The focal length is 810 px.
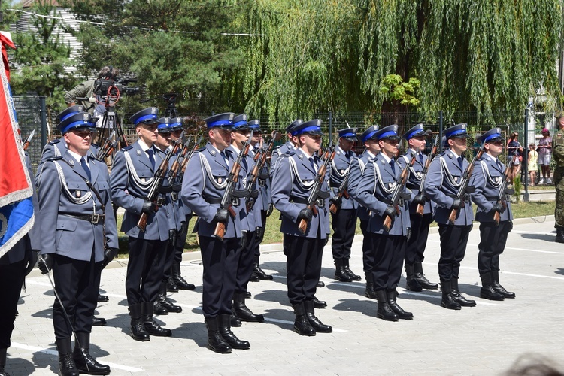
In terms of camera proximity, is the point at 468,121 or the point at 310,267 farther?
the point at 468,121

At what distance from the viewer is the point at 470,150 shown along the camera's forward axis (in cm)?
2089

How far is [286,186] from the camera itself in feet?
26.8

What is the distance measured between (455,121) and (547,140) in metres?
5.24

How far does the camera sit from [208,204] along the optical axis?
7.49 m

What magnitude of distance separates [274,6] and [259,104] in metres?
3.59

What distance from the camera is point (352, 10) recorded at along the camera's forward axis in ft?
73.7

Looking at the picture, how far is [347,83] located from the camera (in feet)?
75.9

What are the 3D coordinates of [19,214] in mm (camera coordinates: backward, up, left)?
(-6035, -198, 1945)

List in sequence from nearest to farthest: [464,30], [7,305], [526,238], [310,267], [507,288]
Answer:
[7,305], [310,267], [507,288], [526,238], [464,30]

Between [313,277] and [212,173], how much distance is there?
5.16ft

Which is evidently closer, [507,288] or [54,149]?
[54,149]

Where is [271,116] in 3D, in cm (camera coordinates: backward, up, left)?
(-2416, 213, 32)

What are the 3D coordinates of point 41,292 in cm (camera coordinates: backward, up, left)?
(-1064, -136, 314)

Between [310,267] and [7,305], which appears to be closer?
[7,305]

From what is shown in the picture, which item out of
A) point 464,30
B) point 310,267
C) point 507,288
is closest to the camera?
point 310,267

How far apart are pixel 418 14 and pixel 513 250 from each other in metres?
9.26

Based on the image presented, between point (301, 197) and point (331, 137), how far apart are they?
1084cm

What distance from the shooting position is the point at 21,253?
21.0ft

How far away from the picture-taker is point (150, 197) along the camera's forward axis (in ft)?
26.4

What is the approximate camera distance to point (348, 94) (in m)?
23.2

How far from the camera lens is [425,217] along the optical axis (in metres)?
11.0

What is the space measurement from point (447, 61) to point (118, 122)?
35.9 feet
